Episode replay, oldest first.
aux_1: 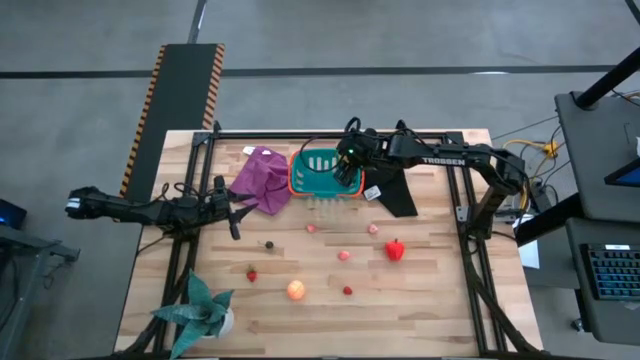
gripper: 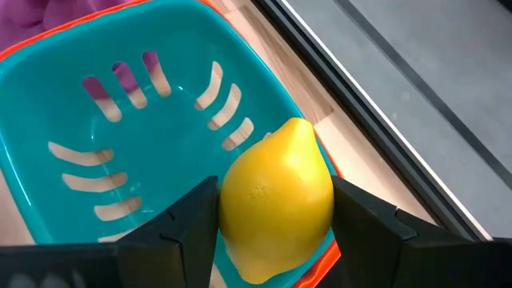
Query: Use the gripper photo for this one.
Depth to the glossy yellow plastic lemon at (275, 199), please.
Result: approximately 3.3 inches
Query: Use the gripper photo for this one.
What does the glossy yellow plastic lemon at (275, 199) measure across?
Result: approximately 1.7 inches
